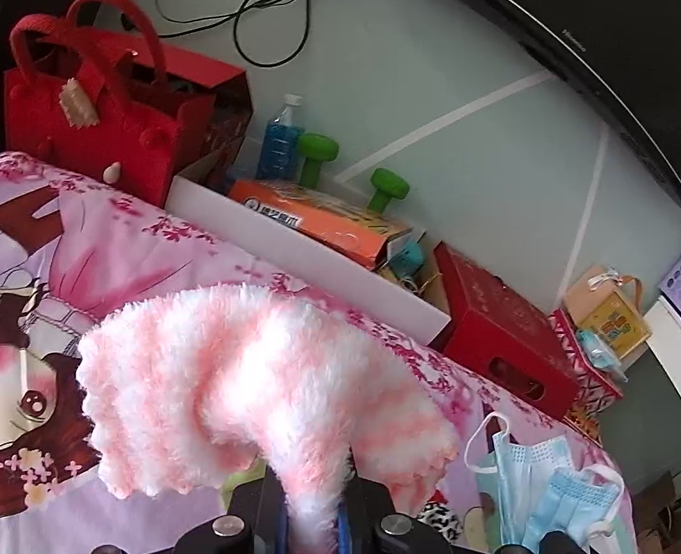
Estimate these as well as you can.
(1) What distance is pixel (246, 239) from the camera at? Tell me briefly.
Solution: The camera is 48.6 centimeters from pixel (246, 239).
(2) Report the depth value at pixel (163, 367). Tell me briefly.
Solution: The depth is 10.9 centimeters.
(3) Pixel (536, 329) is how far from pixel (246, 239)? Tell me briefly.
Solution: Roughly 58.3 centimeters.
(4) Need the farther of pixel (400, 163) and pixel (191, 272) from the camera. Tell me briefly.
Solution: It's pixel (400, 163).
(5) how much further back is pixel (536, 329) compared to pixel (200, 300)
Tell me briefly.
Solution: Around 60.1 centimeters deeper.
